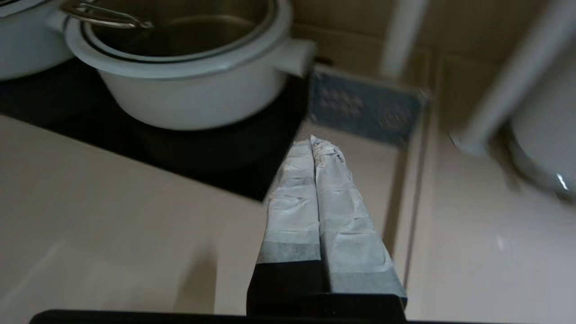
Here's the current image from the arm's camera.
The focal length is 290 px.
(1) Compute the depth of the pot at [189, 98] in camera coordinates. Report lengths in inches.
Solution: Around 15.7 in.
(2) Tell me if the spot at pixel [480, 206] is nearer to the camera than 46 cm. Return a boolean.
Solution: true
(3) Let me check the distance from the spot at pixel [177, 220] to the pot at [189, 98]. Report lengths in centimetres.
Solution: About 16.7 cm, straight-line.
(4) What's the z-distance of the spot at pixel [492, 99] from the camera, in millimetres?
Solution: About 352 mm.
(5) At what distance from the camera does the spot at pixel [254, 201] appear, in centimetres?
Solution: Looks like 37.0 cm.
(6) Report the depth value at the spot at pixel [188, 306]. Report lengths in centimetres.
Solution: The camera is 29.7 cm from the spot at pixel [188, 306].
